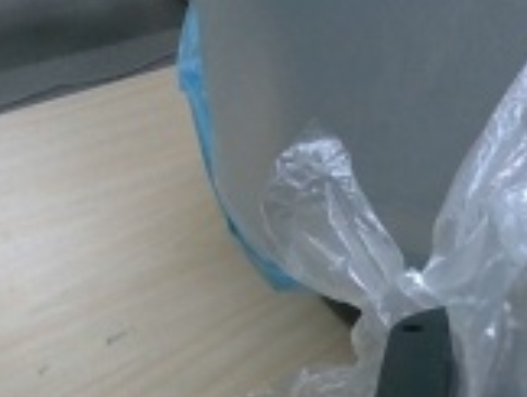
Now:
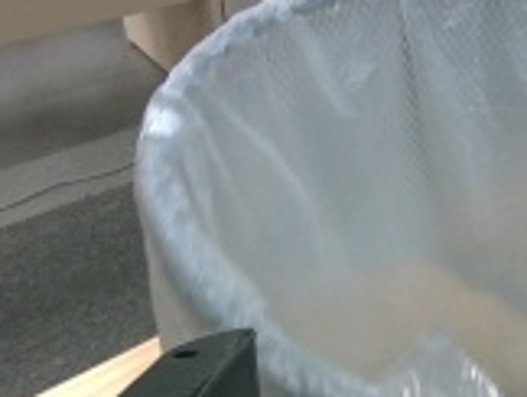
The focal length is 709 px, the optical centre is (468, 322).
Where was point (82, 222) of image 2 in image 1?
hidden
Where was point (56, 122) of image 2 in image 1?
[59, 30]
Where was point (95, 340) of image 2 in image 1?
hidden
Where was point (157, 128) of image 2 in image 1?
out of view
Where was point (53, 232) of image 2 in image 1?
hidden
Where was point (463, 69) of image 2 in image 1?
out of view
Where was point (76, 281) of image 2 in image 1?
hidden
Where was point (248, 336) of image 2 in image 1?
on the gripper
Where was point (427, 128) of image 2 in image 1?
out of view
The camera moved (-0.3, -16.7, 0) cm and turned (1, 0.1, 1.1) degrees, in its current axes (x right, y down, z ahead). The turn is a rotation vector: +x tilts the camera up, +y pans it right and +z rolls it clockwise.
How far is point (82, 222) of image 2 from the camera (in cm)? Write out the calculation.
Match in image 1: hidden, so can't triangulate
Depth ~ 144.1 cm
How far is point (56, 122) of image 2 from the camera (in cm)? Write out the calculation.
Match in image 1: (59, 30)
Lens distortion: small
Corrected for the turn = (59, 30) rotated by (-1, -0.1, -1.1) degrees = (55, 52)
Disparity in y = 52 - 122 = -70 px
Pixels from centre = 52 - 322 = -270 px
Depth = (focal length * move down - pixels from centre * move ahead) / disparity = (709 * (-16.7) - (-270) * 0) / (-70) = (-11840.3 - 0) / (-70) = -11840.3 / (-70) = 169.1 cm
